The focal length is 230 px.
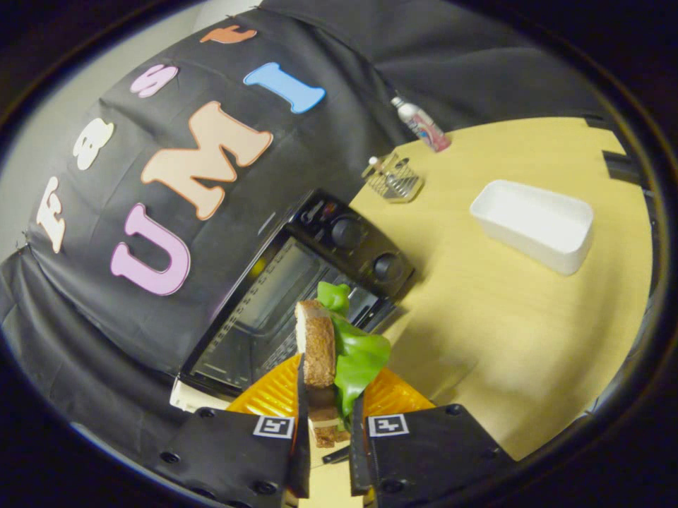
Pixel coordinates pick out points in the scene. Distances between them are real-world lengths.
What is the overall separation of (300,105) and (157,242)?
684 millimetres

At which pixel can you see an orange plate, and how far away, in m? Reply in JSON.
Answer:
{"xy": [270, 398], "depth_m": 0.079}

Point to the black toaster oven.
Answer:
[290,297]

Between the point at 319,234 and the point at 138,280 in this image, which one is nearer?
the point at 319,234

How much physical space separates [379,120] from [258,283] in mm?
836

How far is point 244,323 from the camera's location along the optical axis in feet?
1.24

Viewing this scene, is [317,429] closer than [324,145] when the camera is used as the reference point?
Yes

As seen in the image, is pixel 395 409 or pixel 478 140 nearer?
pixel 395 409

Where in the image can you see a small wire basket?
(395, 180)

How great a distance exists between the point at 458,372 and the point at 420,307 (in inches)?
4.42

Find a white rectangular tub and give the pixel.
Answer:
(534, 224)

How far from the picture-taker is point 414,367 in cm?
21.8

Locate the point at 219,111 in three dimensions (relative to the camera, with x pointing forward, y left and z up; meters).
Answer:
(0.520, 0.366, 0.521)

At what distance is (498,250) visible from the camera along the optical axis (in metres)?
0.23

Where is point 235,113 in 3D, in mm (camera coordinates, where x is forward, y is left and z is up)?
(543, 318, 515)

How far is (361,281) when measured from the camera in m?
0.24

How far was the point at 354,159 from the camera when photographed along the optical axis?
0.73 m

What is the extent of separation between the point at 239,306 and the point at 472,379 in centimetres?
24.2

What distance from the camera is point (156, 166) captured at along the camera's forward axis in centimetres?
48.5

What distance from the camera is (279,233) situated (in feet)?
0.68

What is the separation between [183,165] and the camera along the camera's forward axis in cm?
52.2

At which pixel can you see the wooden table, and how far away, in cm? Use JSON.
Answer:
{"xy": [509, 332], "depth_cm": 16.6}
